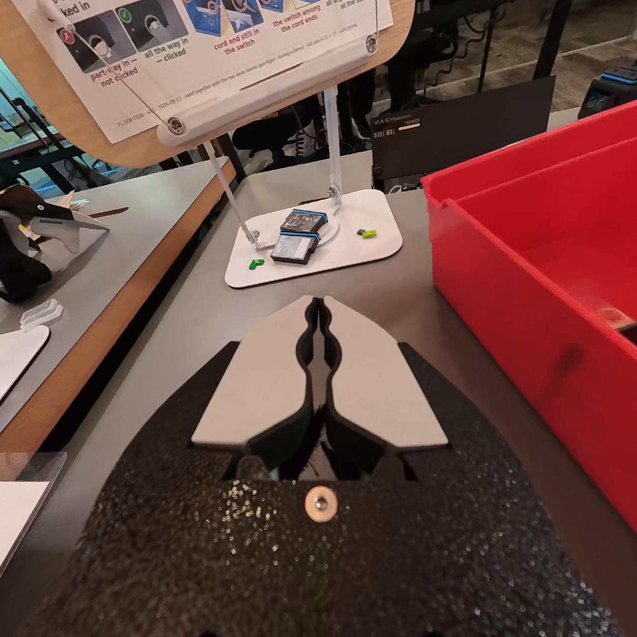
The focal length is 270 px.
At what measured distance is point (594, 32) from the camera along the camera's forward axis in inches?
110.20

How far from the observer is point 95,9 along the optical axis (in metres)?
0.18

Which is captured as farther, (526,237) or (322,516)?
(526,237)

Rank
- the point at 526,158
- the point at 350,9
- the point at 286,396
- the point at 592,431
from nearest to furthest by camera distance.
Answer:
the point at 286,396, the point at 592,431, the point at 526,158, the point at 350,9

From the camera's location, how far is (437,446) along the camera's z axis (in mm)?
64

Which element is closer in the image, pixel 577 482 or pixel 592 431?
pixel 592 431

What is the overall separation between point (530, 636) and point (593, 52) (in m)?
4.33

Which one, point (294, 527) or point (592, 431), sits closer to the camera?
point (294, 527)

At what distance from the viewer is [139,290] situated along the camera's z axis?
324 millimetres

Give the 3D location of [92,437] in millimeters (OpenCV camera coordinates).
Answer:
(-205, 108, 242)

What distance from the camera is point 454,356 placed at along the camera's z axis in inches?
8.33

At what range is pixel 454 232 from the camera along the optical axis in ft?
0.58

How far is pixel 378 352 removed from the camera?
91 millimetres

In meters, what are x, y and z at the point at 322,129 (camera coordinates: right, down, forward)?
(0.023, -1.157, 1.640)

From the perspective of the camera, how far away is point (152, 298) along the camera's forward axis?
1.228 feet

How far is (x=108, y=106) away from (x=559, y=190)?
14.18 inches

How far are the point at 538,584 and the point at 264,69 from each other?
32.7 cm

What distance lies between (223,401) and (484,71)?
2860 mm

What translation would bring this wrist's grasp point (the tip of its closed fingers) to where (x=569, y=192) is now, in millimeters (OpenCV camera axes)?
(207, -95, 77)

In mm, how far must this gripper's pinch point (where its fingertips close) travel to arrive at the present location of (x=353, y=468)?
118

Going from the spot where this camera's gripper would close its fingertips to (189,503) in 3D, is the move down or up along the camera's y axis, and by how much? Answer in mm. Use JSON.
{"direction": "down", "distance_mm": 44}

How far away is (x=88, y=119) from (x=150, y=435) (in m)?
0.26

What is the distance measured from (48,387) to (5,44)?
0.25m

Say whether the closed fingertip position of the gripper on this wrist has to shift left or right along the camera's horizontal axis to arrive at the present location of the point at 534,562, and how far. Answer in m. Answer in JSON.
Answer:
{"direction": "right", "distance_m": 0.036}

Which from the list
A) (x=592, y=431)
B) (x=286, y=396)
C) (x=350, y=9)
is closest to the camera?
(x=286, y=396)

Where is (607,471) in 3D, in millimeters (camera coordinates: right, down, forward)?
(141, 75, 130)

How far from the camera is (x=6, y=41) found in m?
0.17
